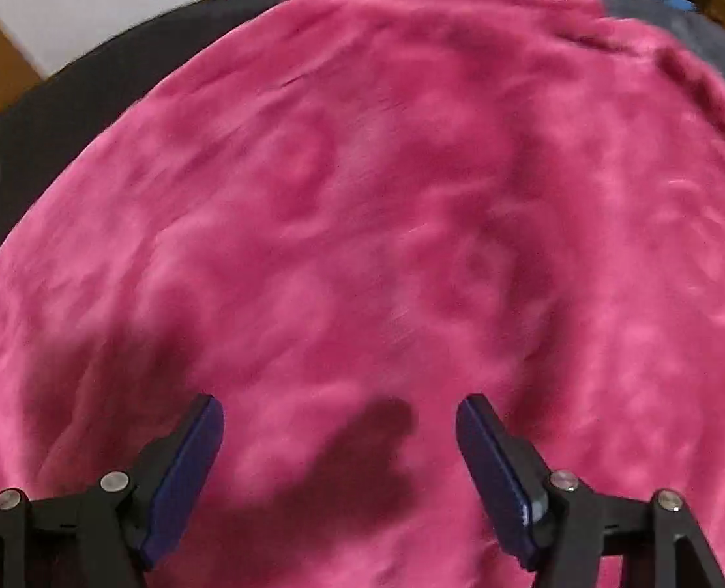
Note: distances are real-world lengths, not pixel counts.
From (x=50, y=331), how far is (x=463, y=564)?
21.0 centimetres

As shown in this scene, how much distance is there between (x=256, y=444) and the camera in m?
0.14

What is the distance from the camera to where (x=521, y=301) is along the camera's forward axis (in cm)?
14.7

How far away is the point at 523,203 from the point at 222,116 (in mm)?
145

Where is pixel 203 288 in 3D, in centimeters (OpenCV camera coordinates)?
(-6.2, -0.2, 15.0)

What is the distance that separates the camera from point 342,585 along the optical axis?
0.12 meters

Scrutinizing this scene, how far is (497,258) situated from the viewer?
151mm

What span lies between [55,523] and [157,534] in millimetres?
25

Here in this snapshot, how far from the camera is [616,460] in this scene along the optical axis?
0.429ft

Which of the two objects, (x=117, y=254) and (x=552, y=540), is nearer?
(x=552, y=540)

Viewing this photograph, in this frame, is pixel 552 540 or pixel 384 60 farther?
pixel 384 60

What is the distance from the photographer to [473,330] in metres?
0.15

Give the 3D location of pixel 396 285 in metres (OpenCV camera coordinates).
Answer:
(0.013, -0.003, 0.150)

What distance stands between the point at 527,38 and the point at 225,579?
0.28 metres

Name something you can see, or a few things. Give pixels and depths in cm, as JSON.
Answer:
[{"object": "pink garment", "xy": [380, 243], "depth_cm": 15.6}]

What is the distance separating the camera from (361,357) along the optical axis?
0.478 feet

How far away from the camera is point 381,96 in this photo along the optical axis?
177 mm
